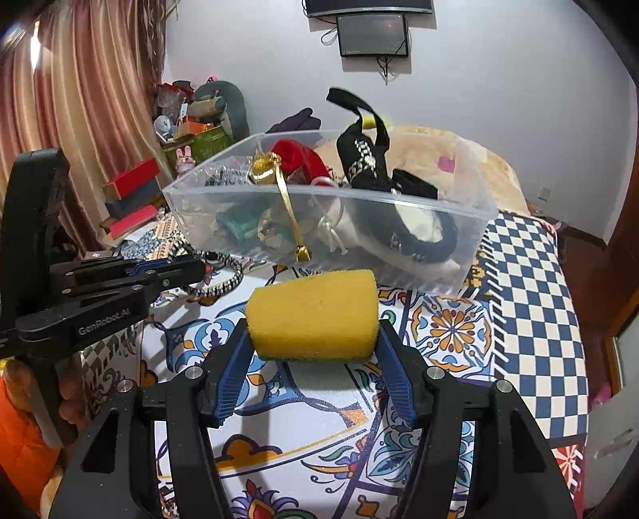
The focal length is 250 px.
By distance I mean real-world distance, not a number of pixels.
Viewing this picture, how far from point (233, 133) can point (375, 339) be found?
181.4 cm

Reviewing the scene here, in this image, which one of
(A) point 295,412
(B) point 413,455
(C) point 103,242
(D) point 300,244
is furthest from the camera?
(C) point 103,242

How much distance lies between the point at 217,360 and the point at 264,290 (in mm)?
45

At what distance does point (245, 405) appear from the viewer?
0.123 metres

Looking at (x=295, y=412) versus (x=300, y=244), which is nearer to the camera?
(x=295, y=412)

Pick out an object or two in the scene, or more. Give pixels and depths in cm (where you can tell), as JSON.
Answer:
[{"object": "patterned bedspread", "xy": [531, 303]}, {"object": "white wall", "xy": [499, 80]}, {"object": "yellow foam sponge", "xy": [312, 315], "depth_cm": 10.5}]

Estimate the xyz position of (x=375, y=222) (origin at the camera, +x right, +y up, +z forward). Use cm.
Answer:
(3.6, 2.4, 13.8)

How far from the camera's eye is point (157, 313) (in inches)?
7.33

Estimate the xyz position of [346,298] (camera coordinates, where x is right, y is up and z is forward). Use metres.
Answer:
(0.015, -0.015, 0.108)

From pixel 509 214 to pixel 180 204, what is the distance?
0.349 meters

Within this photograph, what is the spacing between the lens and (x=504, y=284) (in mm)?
155

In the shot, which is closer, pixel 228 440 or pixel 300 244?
pixel 228 440

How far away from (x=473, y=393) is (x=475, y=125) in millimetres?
1632

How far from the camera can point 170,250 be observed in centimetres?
25.9

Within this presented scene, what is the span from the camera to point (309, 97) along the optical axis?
1360mm

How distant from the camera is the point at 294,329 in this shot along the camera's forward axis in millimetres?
104

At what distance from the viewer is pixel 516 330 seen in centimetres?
12.5

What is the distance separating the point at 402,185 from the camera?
20.7 cm
